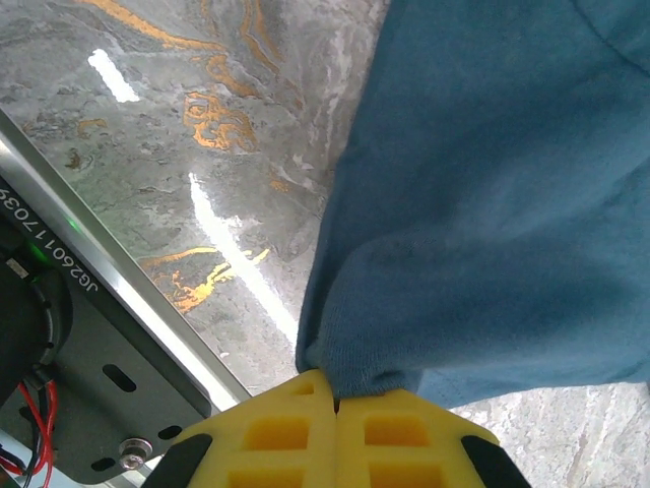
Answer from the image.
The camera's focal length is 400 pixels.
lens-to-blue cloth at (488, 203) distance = 139 millimetres.
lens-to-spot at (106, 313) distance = 146 millimetres.
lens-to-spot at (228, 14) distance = 113 millimetres.
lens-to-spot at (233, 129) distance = 127 millimetres.
